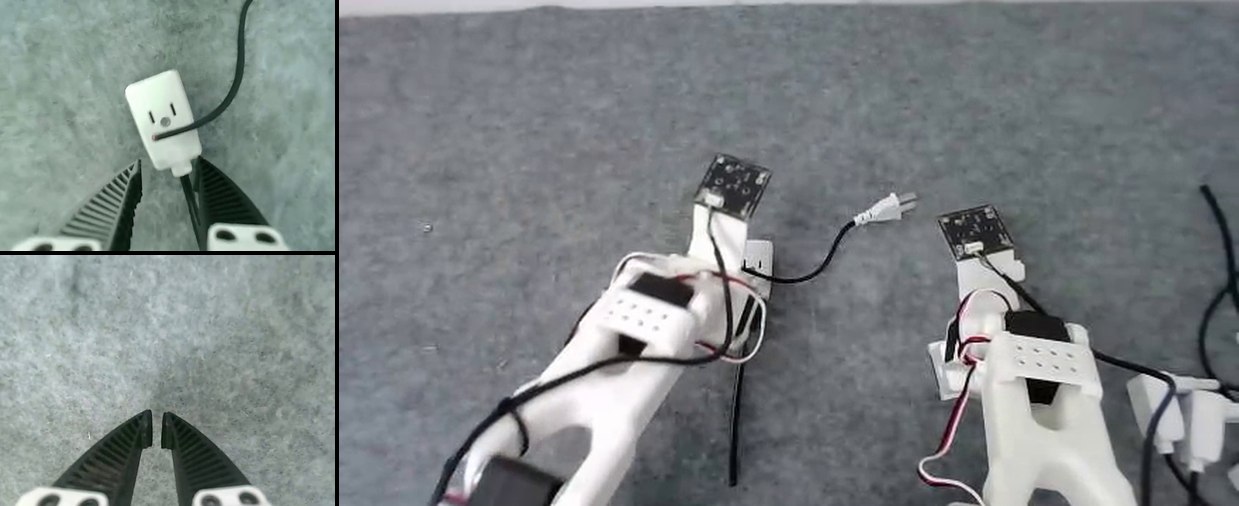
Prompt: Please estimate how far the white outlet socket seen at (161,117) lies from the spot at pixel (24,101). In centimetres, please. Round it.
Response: 9 cm.

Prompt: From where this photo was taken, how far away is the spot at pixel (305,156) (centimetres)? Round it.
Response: 15 cm.

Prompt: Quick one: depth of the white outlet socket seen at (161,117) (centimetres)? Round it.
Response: 13 cm.

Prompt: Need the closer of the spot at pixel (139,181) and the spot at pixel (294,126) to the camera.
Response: The spot at pixel (139,181).

